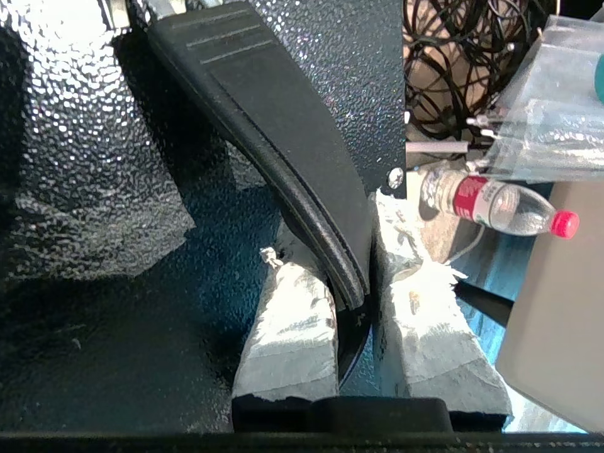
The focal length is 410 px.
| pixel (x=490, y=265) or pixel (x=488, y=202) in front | pixel (x=488, y=202) |
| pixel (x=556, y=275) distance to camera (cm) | 60.8 |
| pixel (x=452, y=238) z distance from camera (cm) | 82.5 |
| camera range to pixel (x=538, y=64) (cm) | 44.3 |
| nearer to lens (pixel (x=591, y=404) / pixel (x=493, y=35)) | pixel (x=591, y=404) |
